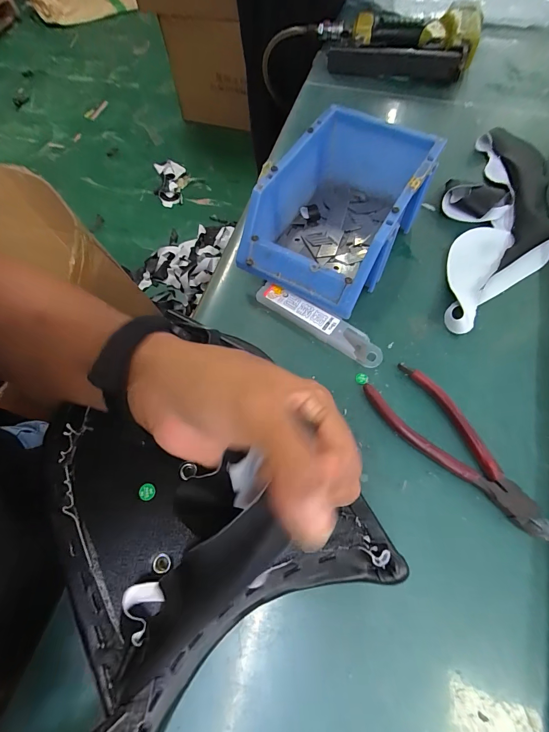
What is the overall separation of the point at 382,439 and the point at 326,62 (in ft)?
1.861

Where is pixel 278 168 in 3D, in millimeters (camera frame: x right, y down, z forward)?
(4, -173, 304)

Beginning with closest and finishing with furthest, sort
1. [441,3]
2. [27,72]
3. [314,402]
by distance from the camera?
[314,402], [441,3], [27,72]

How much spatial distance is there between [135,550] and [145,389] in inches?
4.17

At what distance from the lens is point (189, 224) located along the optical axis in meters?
1.400

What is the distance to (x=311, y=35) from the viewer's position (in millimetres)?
518

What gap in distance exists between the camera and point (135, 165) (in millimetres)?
1486

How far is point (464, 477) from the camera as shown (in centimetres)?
25.6

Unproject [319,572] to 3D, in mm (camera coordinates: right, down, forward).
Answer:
(26, 120, 200)

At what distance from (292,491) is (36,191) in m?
1.016

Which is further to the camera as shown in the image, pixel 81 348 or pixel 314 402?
pixel 81 348

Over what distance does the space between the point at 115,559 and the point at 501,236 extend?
43.4cm

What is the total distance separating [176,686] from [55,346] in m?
0.199

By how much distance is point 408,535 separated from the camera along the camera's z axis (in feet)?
0.820

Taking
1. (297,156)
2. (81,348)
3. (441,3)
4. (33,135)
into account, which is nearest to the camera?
(81,348)

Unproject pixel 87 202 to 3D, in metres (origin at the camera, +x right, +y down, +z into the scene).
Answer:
(-0.779, -0.681, 1.442)

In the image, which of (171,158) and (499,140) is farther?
(171,158)

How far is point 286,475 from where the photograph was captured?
12.7 centimetres

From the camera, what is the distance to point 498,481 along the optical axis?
0.251 meters

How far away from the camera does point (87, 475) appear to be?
225mm

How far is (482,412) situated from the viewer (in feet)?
0.942

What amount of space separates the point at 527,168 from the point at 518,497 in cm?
36.4

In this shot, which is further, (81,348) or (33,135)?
(33,135)
